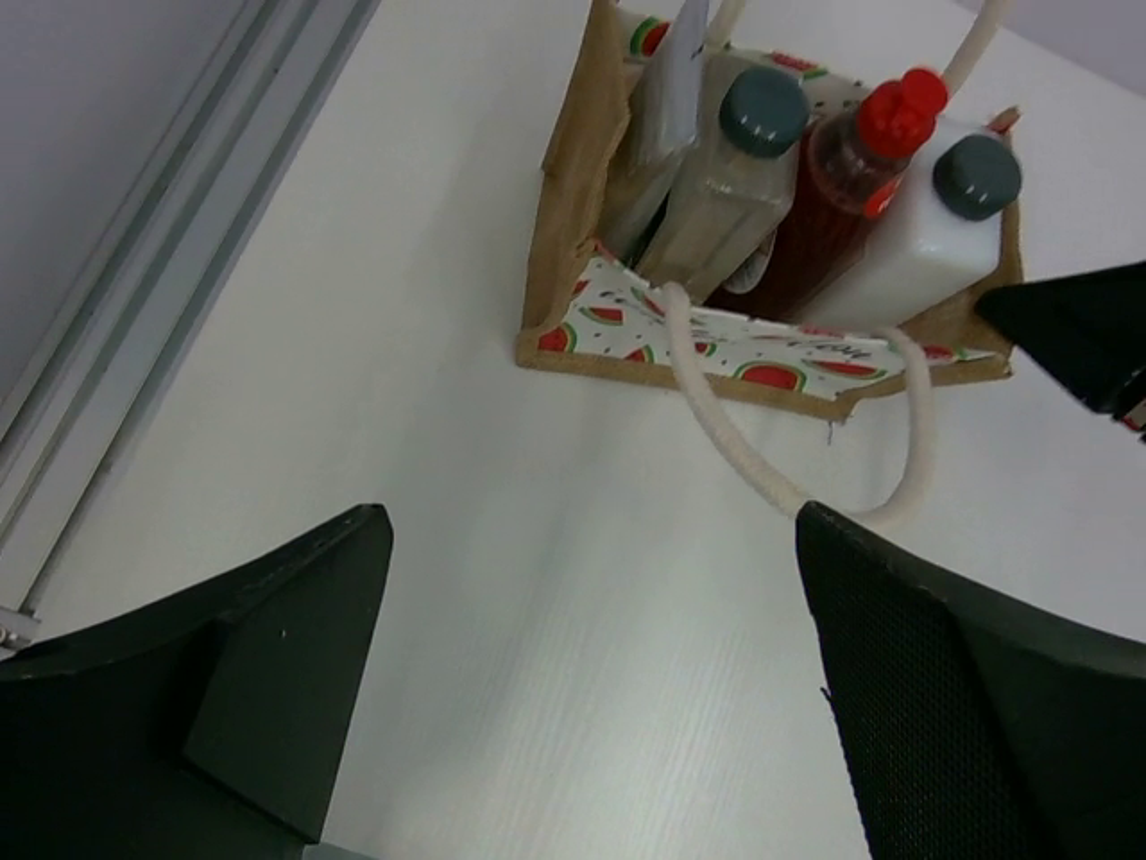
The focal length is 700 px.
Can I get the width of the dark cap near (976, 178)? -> Around 0.035 m.
